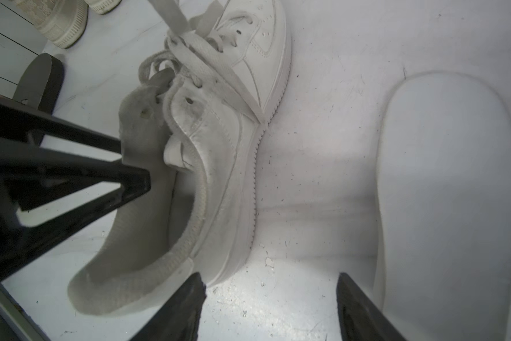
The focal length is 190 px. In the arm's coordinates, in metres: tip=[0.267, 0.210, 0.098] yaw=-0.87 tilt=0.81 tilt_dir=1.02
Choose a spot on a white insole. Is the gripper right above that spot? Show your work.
White insole: pixel (450, 194)
Spot straight below the gripper: (300, 263)
Offset right in the picture ≈ 0.115 m
Offset up in the picture ≈ 0.048 m
Picture right, in the arm's axes = (cos(yaw), sin(yaw)) = (cos(-0.87), sin(-0.87)) = (0.645, -0.764)
Picture up, in the arm's axes = (-sin(yaw), cos(yaw)) = (0.764, 0.645)
Move = offset right · picture right + offset up · picture up = 0.115 · (0.645, -0.764) + 0.048 · (0.764, 0.645) = (0.111, -0.057) m
New position = tip + move = (0.267, 0.210) + (0.111, -0.057) = (0.378, 0.153) m
Distance to move = √(0.111² + (-0.057)²) = 0.125 m
Lined up (within 0.02 m)? 0.125 ≥ 0.02, so no
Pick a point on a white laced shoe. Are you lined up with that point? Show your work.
White laced shoe: pixel (222, 144)
Spot straight below the gripper: (300, 263)
Offset right in the picture ≈ -0.035 m
Offset up in the picture ≈ 0.075 m
Picture right, in the arm's axes = (cos(yaw), sin(yaw)) = (cos(-0.87), sin(-0.87)) = (0.645, -0.764)
Picture up, in the arm's axes = (-sin(yaw), cos(yaw)) = (0.764, 0.645)
Move = offset right · picture right + offset up · picture up = -0.035 · (0.645, -0.764) + 0.075 · (0.764, 0.645) = (0.035, 0.075) m
New position = tip + move = (0.267, 0.210) + (0.035, 0.075) = (0.302, 0.285) m
Distance to move = √(0.035² + 0.075²) = 0.083 m
Lined up (within 0.02 m)? 0.083 ≥ 0.02, so no
